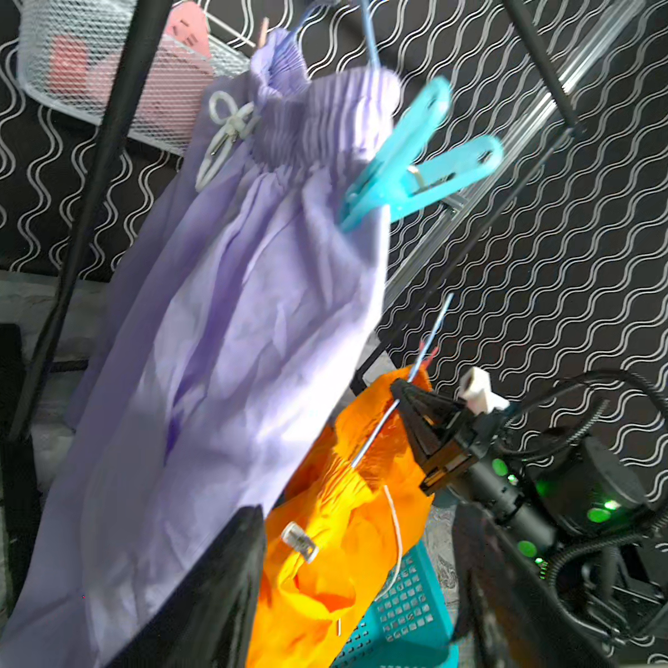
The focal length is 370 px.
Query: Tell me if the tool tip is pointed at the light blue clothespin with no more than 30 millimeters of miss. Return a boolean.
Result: false
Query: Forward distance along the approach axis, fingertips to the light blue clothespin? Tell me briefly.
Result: Something like 57 millimeters.
